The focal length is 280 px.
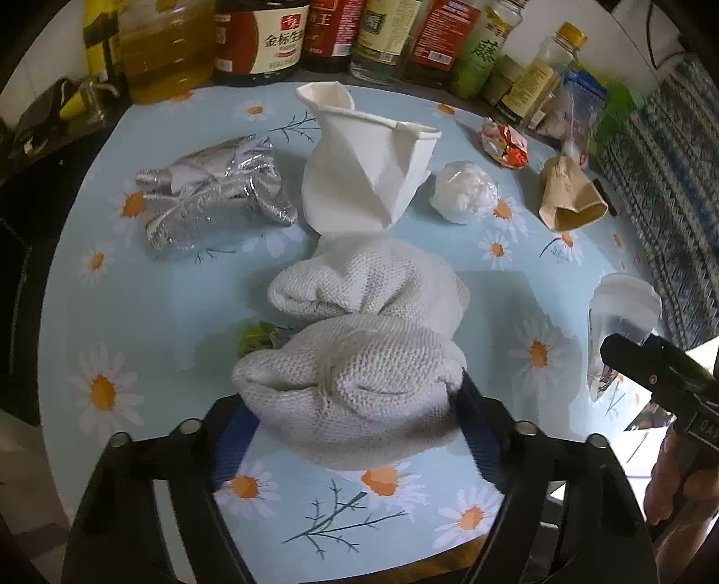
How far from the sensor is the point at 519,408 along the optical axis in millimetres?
165

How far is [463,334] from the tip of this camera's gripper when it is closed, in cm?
8.0

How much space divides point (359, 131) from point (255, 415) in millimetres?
125

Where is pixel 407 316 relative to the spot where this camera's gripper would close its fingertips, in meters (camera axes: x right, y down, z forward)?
(0.021, -0.027, -0.009)

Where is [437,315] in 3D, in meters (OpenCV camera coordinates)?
(0.036, 0.007, 0.129)

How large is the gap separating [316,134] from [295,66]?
12.7 centimetres

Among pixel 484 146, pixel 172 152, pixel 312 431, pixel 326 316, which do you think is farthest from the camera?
pixel 484 146

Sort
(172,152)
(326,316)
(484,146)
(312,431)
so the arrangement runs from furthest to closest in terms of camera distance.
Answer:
1. (484,146)
2. (172,152)
3. (326,316)
4. (312,431)

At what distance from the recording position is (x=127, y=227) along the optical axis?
14.0 centimetres

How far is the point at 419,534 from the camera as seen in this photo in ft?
0.402

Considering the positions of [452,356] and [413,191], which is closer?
[452,356]

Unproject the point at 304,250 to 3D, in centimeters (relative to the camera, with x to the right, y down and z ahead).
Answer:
(-3.4, -3.0, 16.5)

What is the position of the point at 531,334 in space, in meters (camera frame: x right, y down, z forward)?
(0.133, 0.027, 0.187)

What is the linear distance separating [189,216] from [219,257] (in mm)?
43

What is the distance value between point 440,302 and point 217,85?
31.6 centimetres

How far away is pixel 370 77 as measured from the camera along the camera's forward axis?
246 millimetres

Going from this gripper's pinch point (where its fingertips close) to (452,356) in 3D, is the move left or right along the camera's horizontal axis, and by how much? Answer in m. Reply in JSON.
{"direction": "right", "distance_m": 0.034}

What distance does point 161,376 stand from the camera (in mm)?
121

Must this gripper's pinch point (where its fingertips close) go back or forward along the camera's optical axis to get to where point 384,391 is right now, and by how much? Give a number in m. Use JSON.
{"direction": "back", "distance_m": 0.043}

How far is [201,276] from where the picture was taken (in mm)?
145

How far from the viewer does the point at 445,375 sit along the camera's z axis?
9.3cm

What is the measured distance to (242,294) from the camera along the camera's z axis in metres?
0.148

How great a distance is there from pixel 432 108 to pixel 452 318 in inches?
10.59

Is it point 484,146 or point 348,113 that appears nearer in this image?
point 348,113

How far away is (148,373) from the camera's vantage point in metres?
0.119

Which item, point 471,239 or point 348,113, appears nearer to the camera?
point 348,113

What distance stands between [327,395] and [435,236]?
145 mm
